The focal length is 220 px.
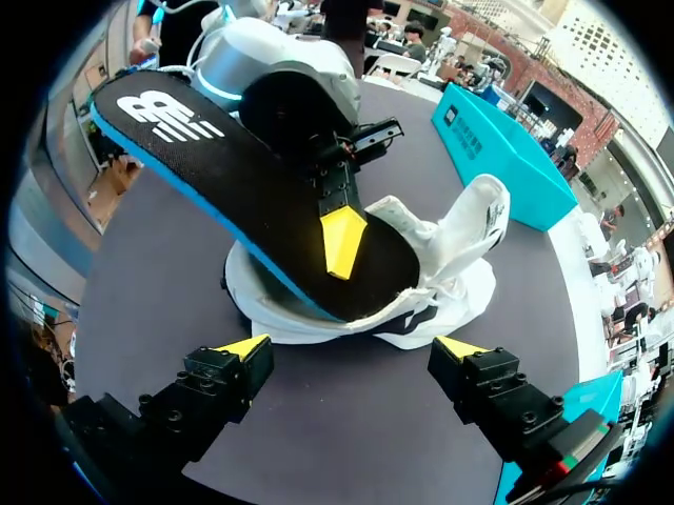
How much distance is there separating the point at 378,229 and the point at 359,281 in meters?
0.042

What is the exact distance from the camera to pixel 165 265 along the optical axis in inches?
7.77

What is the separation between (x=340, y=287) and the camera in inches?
5.01

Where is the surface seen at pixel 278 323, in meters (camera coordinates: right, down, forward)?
(-0.051, 0.044, 0.142)

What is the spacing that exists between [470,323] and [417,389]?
11.5 centimetres

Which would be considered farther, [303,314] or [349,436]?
[349,436]

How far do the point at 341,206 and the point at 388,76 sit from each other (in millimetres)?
2220

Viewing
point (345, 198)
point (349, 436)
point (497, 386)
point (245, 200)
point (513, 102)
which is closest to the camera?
point (497, 386)

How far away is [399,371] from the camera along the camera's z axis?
21.1 cm

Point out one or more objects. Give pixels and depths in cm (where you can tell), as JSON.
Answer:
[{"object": "insole", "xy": [233, 189], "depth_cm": 8.0}, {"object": "shoe", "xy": [453, 254]}]

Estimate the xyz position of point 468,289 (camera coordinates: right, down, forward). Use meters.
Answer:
(0.109, 0.029, 0.188)

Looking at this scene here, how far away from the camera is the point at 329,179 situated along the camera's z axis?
0.472 ft

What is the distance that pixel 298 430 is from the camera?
0.161 m

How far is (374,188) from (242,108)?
239 millimetres

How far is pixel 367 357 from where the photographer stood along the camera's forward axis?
21.2cm

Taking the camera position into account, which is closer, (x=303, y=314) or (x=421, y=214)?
(x=303, y=314)

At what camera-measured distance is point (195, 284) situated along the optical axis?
0.658 ft

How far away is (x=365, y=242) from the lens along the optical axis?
149mm
